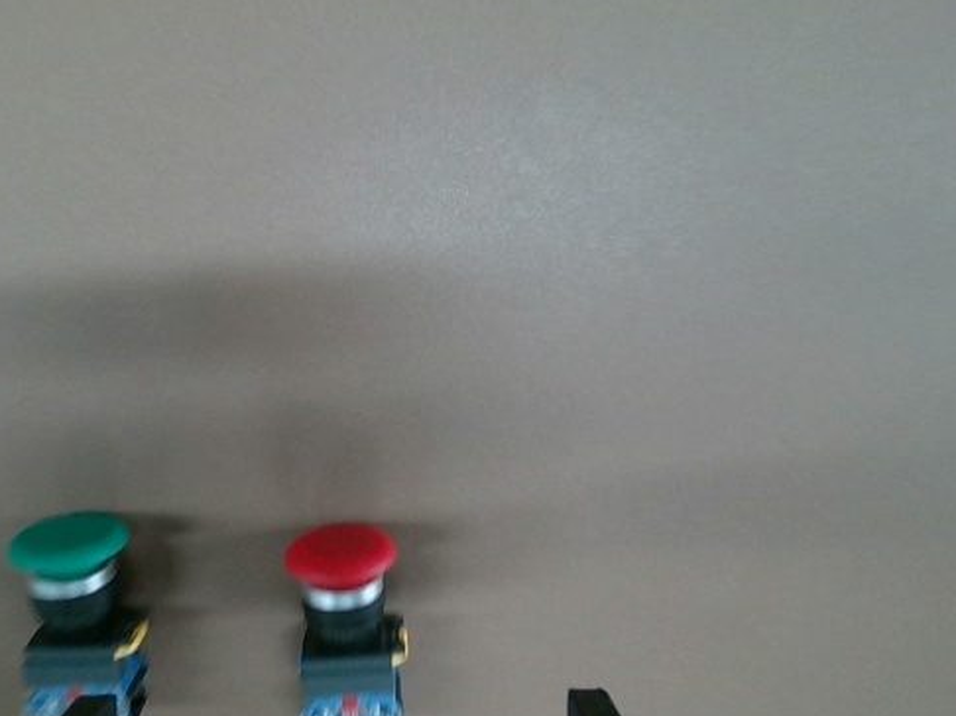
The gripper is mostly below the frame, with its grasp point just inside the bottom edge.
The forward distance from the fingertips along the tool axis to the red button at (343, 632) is 0.100 m.
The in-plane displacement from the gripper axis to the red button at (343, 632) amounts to 0.006 m to the left and 0.023 m down.
